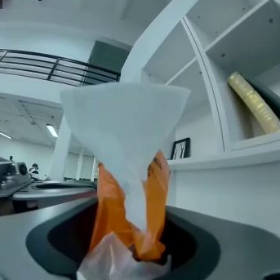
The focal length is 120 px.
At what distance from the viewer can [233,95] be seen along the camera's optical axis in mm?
329

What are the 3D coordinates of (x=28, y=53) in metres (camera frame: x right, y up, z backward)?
(-2.689, 2.158, -1.934)

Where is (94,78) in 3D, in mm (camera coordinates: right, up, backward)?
(-1040, 1432, -2569)

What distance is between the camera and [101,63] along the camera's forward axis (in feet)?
9.148

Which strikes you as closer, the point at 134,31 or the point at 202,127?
the point at 202,127

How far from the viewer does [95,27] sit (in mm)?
2373

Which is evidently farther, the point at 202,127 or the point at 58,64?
the point at 58,64

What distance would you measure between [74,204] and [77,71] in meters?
3.206

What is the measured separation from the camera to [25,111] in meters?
2.453

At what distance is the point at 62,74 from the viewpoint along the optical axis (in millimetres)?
2282

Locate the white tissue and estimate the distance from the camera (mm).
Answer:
[127, 127], 75 mm

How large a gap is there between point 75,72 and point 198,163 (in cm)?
311.8

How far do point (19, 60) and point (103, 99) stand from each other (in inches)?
152.91

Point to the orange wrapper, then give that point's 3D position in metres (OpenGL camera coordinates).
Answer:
(120, 209), at (-0.012, -0.046, -0.075)

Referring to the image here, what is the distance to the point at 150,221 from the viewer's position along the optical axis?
67 millimetres

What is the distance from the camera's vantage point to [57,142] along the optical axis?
5.812 feet

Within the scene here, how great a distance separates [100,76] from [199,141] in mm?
2831

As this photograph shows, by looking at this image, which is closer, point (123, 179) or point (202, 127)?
point (123, 179)

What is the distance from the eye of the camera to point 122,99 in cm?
7.2
